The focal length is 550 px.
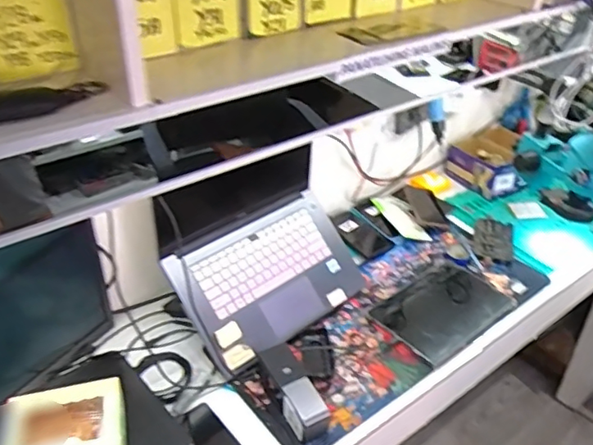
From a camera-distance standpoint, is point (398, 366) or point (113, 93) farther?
point (398, 366)

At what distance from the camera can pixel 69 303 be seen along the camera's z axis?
3.564 ft

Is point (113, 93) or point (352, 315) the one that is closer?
point (113, 93)

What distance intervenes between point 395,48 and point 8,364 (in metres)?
0.738

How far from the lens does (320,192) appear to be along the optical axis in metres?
1.274

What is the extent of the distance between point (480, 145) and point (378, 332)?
2.487 feet

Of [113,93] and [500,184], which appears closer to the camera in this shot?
[113,93]

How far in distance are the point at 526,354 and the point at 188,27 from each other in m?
1.524

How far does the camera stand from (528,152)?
121.2 centimetres

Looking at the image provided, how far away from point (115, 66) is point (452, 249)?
0.855m

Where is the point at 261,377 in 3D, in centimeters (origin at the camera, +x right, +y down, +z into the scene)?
(-5.7, 25.6, 91.7)

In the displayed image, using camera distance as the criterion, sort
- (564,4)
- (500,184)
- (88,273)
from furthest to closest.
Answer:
(500,184), (88,273), (564,4)

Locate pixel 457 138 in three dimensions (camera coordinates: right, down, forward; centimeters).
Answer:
(43.5, -22.6, 148.8)

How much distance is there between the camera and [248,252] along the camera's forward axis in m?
0.992

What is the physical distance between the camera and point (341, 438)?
84.2 cm

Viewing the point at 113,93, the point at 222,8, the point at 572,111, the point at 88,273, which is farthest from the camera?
the point at 572,111

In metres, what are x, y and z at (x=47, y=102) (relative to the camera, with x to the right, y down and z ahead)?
(-0.227, -0.109, 0.513)

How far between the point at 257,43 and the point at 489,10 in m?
0.458

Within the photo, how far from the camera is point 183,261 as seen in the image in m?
0.919

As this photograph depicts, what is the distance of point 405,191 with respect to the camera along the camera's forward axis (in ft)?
4.698

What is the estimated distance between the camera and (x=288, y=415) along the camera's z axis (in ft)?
2.714

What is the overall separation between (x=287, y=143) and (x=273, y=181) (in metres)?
0.368

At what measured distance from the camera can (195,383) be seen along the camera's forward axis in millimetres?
889
